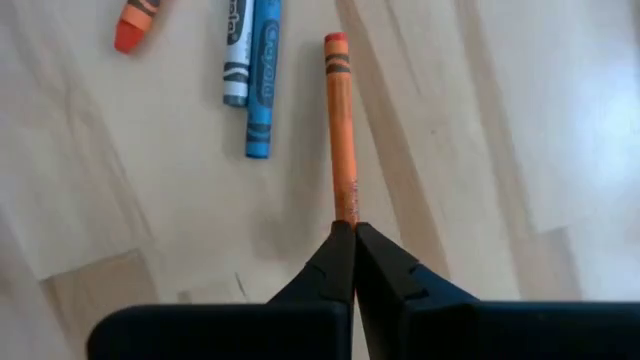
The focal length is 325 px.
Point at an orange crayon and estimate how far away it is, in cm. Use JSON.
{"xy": [340, 130], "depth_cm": 10.5}
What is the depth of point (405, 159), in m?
0.13
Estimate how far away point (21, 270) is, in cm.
11.5
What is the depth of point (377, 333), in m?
0.08
